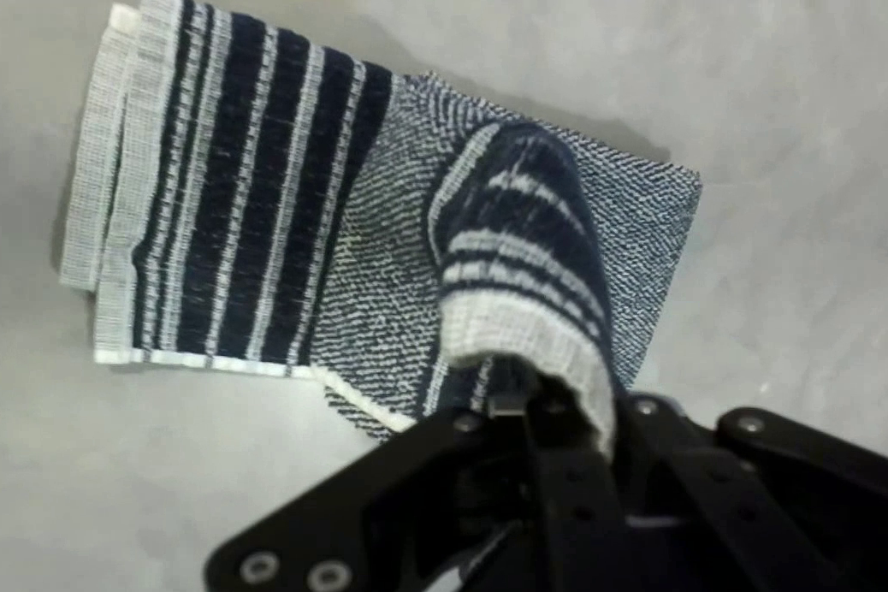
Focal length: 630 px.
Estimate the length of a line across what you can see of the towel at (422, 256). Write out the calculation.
True size ≈ 29.0 cm
Opposite edges: (76, 162), (655, 320)
Size in pixels = √((655 - 76)² + (320 - 162)²) = 600 px
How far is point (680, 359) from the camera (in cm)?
42.9
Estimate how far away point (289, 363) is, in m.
0.293
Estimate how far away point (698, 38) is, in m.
0.353
